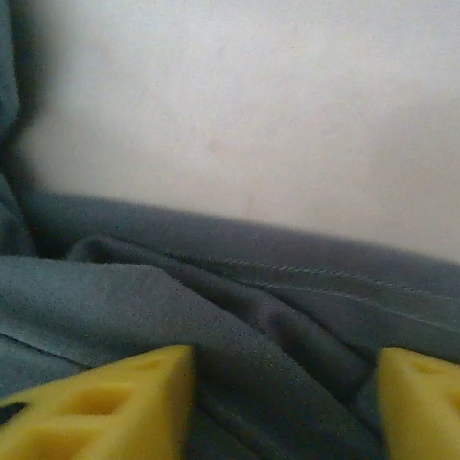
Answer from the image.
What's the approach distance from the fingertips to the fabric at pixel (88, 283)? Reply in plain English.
The forward offset of the fabric at pixel (88, 283) from the gripper's fingertips along the approach axis is 0.2 in.
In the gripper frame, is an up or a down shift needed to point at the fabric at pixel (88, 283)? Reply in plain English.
For pointing at the fabric at pixel (88, 283), the required vertical shift in the gripper's own frame is up.
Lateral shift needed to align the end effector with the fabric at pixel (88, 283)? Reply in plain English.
To be in line with the fabric at pixel (88, 283), the fingertips should slide 1.9 in left.
